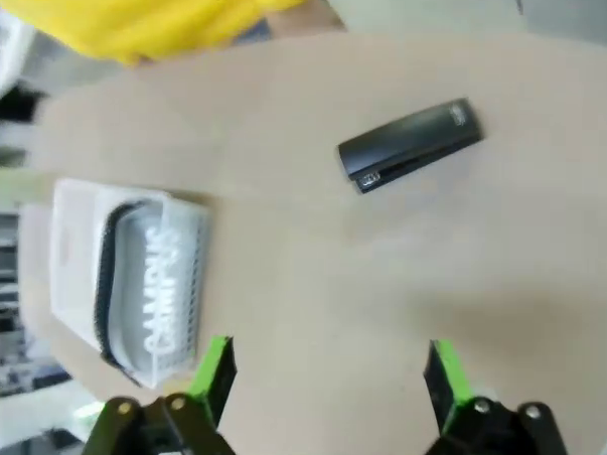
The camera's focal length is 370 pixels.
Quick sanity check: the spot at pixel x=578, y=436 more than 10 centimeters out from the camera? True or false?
True.
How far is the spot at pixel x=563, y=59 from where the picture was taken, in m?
Depth: 0.220 meters.
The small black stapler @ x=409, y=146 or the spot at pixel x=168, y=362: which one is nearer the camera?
The closer one is the small black stapler @ x=409, y=146.
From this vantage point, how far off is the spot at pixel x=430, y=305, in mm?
292 millimeters, roughly.
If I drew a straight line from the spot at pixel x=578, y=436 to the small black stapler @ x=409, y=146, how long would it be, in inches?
About 11.4 inches, straight-line.
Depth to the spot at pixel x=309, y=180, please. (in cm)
It's 36.1 centimeters away.
